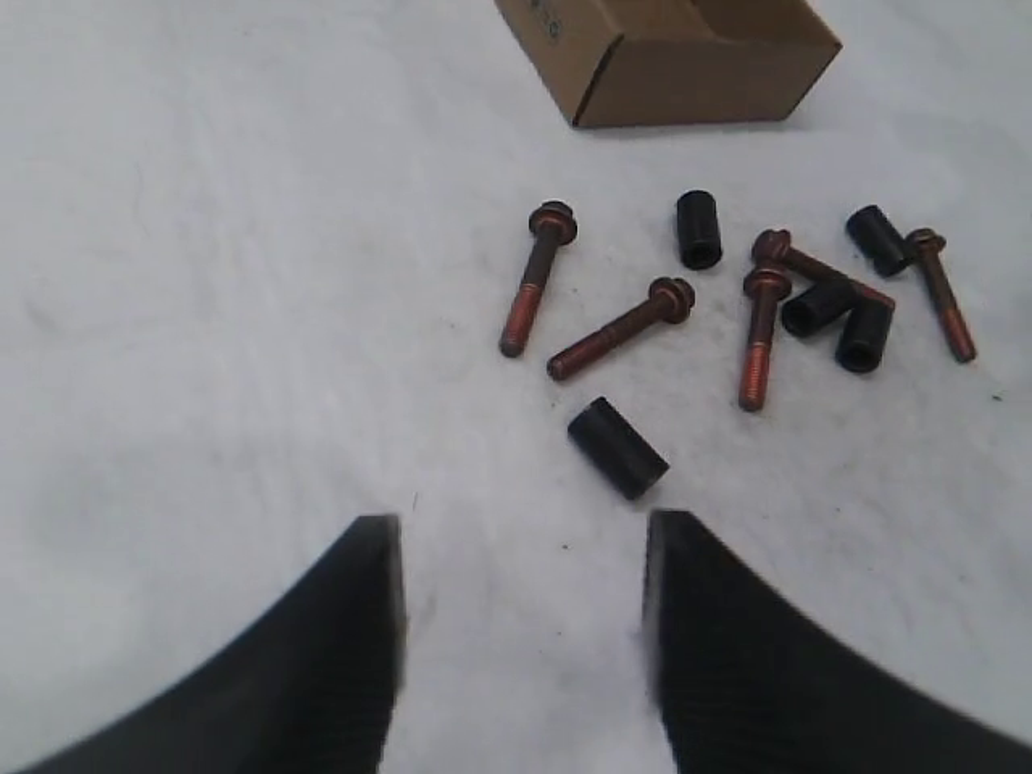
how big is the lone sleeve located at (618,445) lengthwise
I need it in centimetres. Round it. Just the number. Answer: 3
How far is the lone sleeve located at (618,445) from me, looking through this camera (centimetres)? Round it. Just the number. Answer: 26
